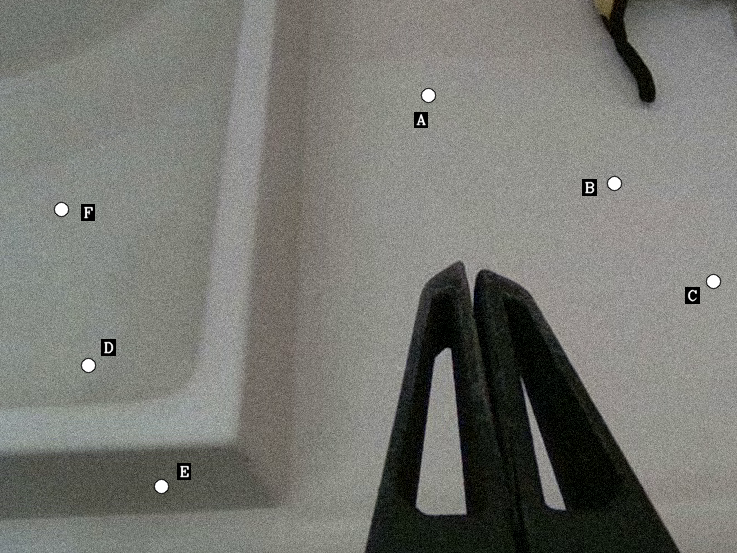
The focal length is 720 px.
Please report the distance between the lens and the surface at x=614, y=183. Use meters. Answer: approx. 0.301 meters
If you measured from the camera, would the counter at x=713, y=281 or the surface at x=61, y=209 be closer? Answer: the counter at x=713, y=281
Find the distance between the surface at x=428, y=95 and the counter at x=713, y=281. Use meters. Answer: approx. 0.154 meters
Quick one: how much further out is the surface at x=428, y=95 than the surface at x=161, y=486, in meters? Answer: approx. 0.116 meters
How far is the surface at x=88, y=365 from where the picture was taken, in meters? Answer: approx. 0.303 meters
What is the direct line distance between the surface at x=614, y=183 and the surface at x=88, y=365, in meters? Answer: approx. 0.234 meters
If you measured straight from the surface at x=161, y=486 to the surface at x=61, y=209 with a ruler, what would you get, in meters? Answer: approx. 0.192 meters
